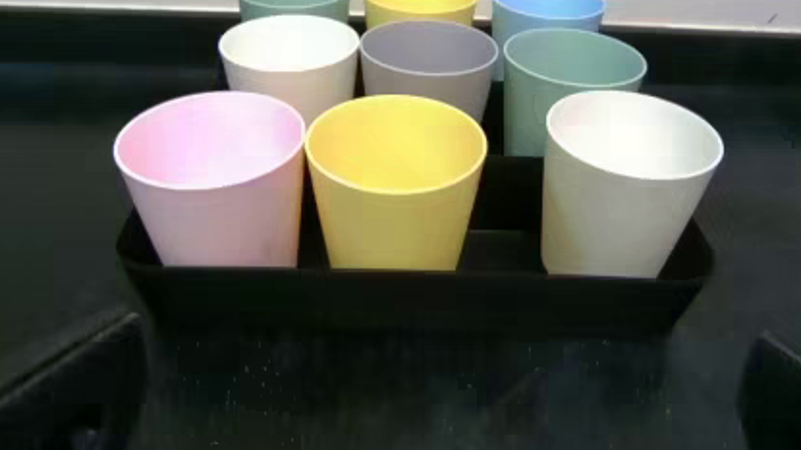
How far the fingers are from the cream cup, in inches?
Distance is 6.6in.
